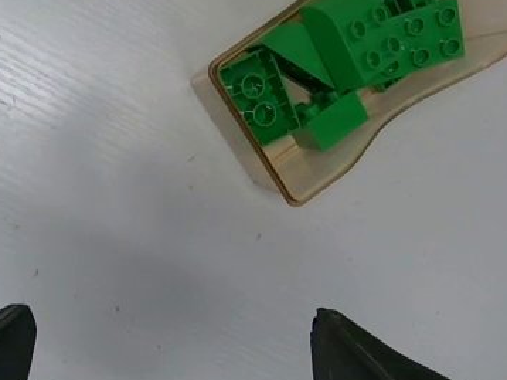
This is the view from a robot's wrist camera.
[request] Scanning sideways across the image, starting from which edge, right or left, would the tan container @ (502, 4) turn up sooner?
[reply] right
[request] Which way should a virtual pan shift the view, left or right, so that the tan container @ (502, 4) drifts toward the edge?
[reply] left
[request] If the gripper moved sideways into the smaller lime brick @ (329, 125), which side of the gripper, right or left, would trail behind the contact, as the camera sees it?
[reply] left
